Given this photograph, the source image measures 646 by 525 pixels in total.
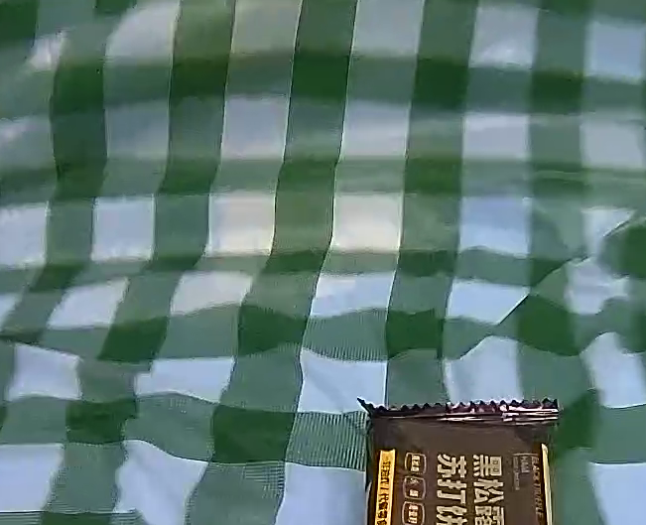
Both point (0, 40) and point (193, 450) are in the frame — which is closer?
point (193, 450)

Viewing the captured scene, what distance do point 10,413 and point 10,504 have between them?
4.7cm

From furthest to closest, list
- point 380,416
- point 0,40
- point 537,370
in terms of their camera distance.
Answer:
point 0,40, point 537,370, point 380,416

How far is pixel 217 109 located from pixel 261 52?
0.035 metres

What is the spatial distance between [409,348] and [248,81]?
0.547 ft

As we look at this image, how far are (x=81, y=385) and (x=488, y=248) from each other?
18.2 cm

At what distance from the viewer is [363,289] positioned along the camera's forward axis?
307mm

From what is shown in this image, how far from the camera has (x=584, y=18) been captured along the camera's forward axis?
35.0 cm

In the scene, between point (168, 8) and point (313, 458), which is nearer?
point (313, 458)

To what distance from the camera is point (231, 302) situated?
0.308 meters

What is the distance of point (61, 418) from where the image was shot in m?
0.257

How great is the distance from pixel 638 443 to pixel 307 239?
0.181 m

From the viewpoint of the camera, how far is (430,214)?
0.346 meters

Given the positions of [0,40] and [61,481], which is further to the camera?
[0,40]

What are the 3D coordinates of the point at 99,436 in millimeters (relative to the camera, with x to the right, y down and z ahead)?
(-79, 57, 247)

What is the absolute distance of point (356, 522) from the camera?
204mm

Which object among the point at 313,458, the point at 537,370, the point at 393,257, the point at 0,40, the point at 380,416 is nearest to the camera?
the point at 380,416

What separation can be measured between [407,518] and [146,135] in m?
0.279

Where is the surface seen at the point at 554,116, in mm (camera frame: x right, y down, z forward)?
(114, -77, 362)

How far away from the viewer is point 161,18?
1.143 feet

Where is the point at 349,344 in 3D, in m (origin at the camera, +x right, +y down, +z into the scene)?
(0.010, 0.030, 0.274)

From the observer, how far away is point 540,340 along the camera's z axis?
0.863ft

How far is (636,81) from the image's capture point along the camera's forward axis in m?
0.356
